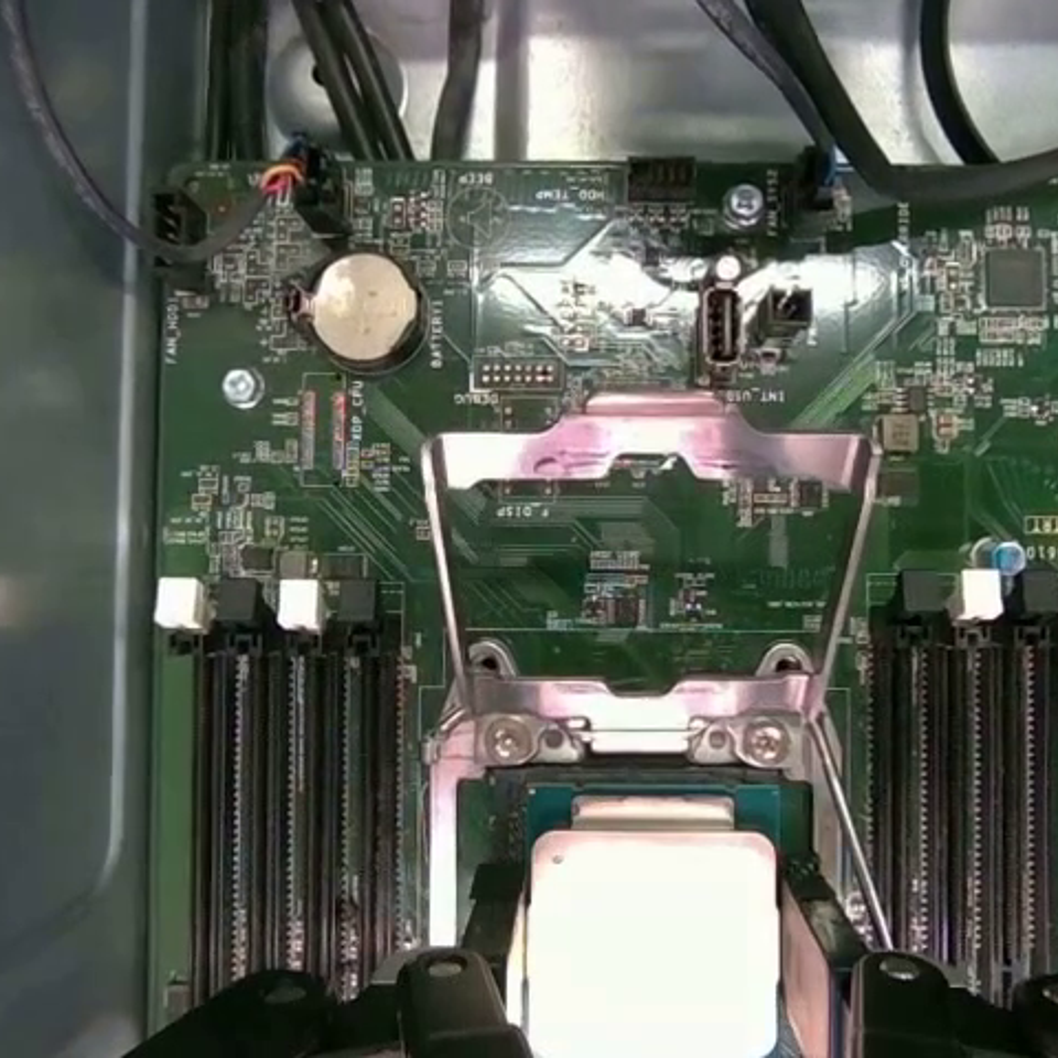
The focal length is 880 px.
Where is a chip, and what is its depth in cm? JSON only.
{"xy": [1015, 274], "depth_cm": 16.6}
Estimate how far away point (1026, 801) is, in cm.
15.8
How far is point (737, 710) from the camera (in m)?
0.159
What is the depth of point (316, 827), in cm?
16.0
